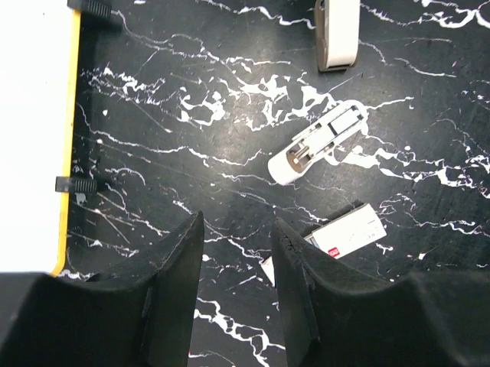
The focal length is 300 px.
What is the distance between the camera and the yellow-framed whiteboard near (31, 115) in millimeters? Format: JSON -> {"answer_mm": 233}
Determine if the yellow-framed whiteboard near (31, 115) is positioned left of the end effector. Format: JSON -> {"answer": true}
